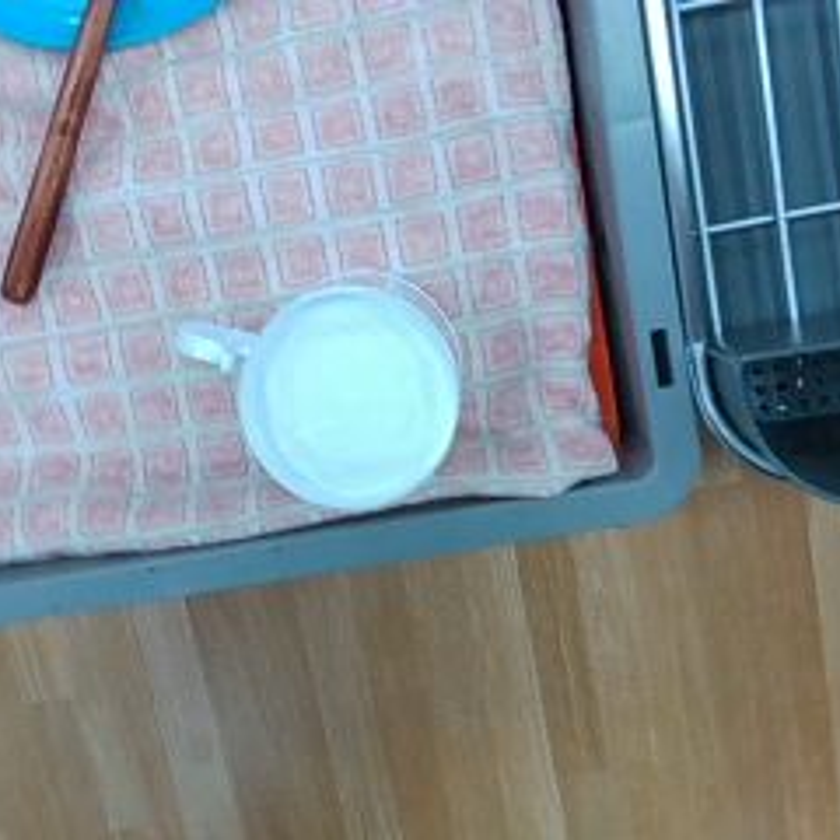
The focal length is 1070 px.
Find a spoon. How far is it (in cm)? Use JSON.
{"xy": [61, 159], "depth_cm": 37.6}
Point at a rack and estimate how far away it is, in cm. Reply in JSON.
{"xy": [782, 141], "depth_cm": 42.8}
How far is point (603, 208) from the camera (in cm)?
37.3
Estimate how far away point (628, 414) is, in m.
0.398
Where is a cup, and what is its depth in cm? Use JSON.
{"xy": [351, 390], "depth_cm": 32.1}
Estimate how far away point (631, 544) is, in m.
0.502
